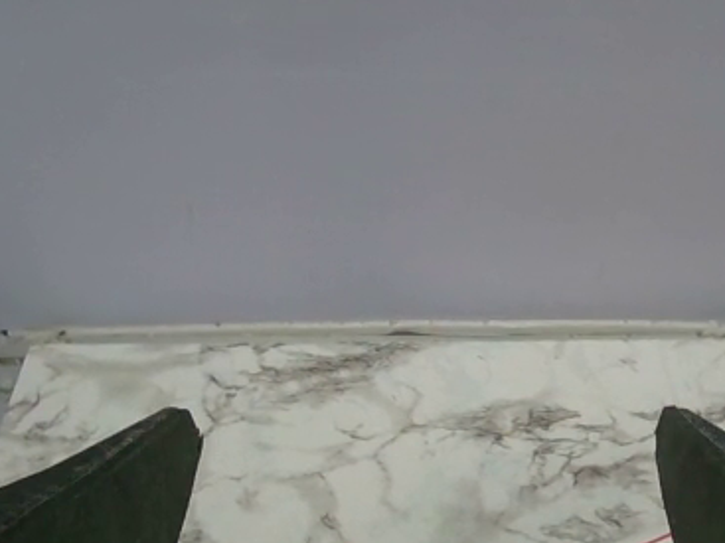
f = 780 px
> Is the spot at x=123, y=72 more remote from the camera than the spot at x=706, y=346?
No
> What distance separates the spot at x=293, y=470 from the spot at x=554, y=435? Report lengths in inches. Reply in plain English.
In the real scene, the spot at x=293, y=470 and the spot at x=554, y=435 are separated by 7.6 inches, point to point.
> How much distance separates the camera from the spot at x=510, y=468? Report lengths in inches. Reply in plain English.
In this image, the depth of the spot at x=510, y=468 is roughly 21.5 inches.
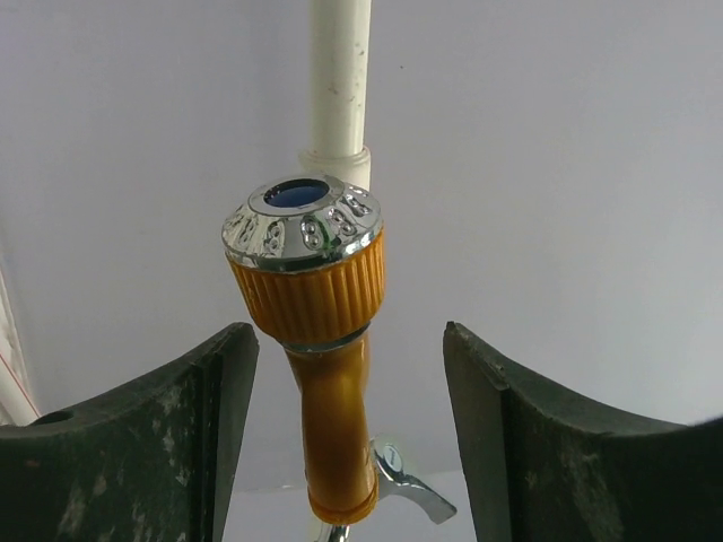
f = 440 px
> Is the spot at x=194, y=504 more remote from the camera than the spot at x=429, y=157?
No
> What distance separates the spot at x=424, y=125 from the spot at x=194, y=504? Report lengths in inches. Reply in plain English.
In the real scene, the spot at x=424, y=125 and the spot at x=194, y=504 are separated by 20.6 inches, point to point.
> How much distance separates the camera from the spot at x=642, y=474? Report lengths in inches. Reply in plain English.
In this image, the depth of the spot at x=642, y=474 is roughly 1.8 inches.
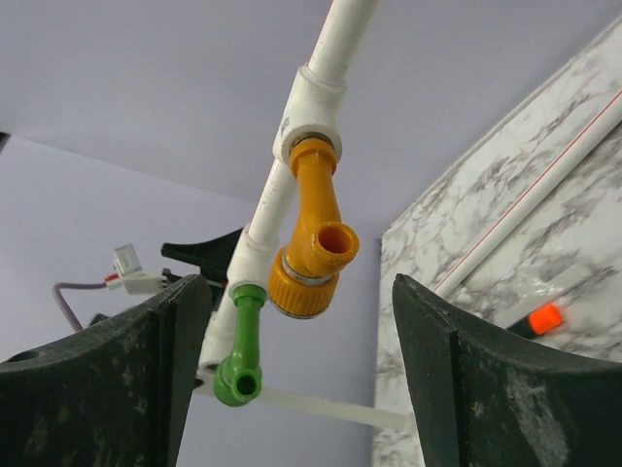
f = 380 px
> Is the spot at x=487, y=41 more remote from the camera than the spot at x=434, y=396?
Yes
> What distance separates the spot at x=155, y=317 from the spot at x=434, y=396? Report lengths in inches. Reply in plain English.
In the real scene, the spot at x=155, y=317 and the spot at x=434, y=396 are separated by 3.0 inches, point to point.
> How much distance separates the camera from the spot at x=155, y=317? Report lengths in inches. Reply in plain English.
In this image, the depth of the spot at x=155, y=317 is roughly 4.0 inches.
